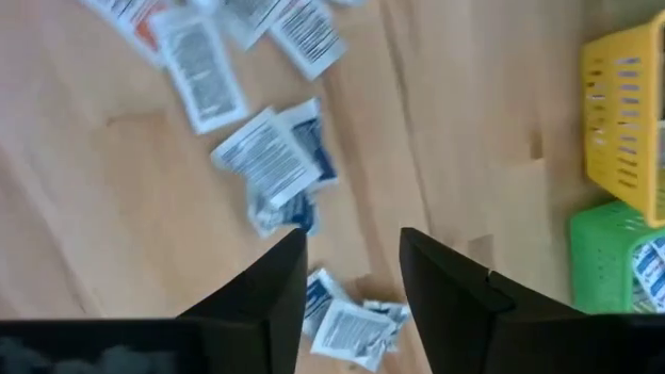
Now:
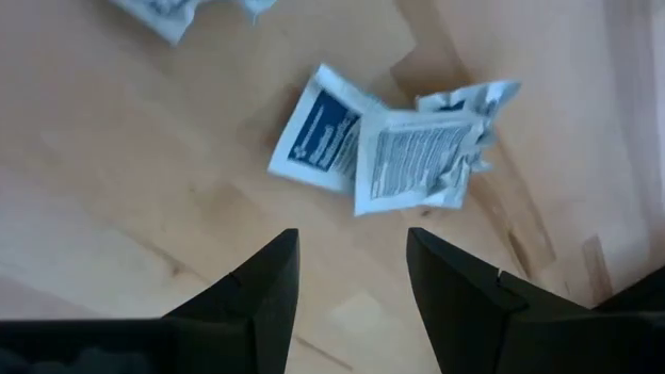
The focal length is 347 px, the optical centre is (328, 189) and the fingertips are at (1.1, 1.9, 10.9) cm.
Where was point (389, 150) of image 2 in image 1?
[341, 322]
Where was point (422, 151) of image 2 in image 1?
[359, 329]
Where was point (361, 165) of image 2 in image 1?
[323, 324]
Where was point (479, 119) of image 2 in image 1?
[394, 323]
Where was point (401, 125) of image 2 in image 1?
[351, 310]
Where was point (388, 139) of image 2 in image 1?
[342, 315]
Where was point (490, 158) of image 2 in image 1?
[398, 345]
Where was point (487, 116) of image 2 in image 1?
[399, 323]
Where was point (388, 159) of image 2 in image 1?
[339, 326]
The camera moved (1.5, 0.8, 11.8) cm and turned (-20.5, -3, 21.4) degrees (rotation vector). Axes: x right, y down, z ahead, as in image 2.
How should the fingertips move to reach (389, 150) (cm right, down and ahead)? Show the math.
Match in image 1: (341, 322)
Lens distortion: small
With the camera's turn undone = (341, 322) rotated by (20.5, 3, -21.4) degrees = (380, 179)
Disparity in y = 179 - 150 = 29 px
Pixels from centre = 179 - 189 = -10 px
Depth = (focal length * move down - pixels from centre * move ahead) / disparity = (347 * 0.8 - (-10) * 11.8) / 29 = (277.6 - (-118)) / 29 = 395.6 / 29 = 13.6 cm
Right of the camera = (x - centre x) * depth / focal length = (389 - 328) * 13.6 / 347 = 2.4 cm
Down from the camera = (y - centre y) * depth / focal length = (150 - 189) * 13.6 / 347 = -1.5 cm
From the fingertips = (right, down, depth) - fingertips = (2.4, -1.5, 13.6) - (1.1, 1.9, 10.9) = (1.3, -3.4, 2.7) cm
Would closing now pinch that exact spot? no
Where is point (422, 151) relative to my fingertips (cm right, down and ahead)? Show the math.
Match in image 1: (359, 329)
Lens distortion: small
With the camera's turn undone = (359, 329) rotated by (20.5, 3, -21.4) degrees = (399, 179)
Disparity in y = 179 - 151 = 28 px
Pixels from centre = 179 - 189 = -10 px
Depth = (focal length * move down - pixels from centre * move ahead) / disparity = (347 * 0.8 - (-10) * 11.8) / 28 = (277.6 - (-118)) / 28 = 395.6 / 28 = 14.1 cm
Right of the camera = (x - centre x) * depth / focal length = (422 - 328) * 14.1 / 347 = 3.8 cm
Down from the camera = (y - centre y) * depth / focal length = (151 - 189) * 14.1 / 347 = -1.5 cm
From the fingertips = (right, down, depth) - fingertips = (3.8, -1.5, 14.1) - (1.1, 1.9, 10.9) = (2.7, -3.4, 3.2) cm
Would closing now pinch that exact spot? no
